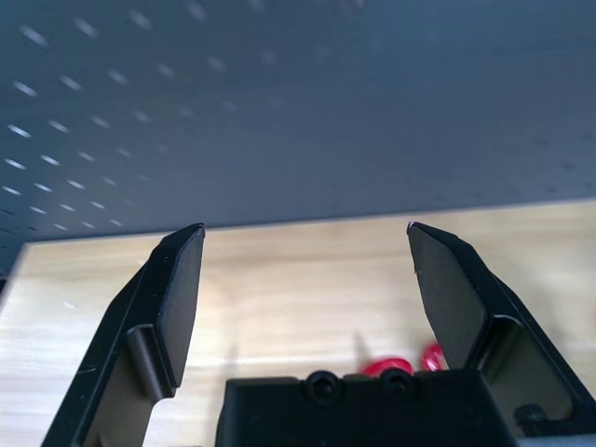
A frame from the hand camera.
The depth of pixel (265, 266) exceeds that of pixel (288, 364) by 47 mm.
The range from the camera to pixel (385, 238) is 299 mm.
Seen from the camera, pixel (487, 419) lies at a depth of 57 mm.
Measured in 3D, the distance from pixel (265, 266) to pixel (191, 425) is 125 mm.
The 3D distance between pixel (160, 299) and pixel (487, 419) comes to 68 mm.
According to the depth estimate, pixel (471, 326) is 88 mm from the camera.
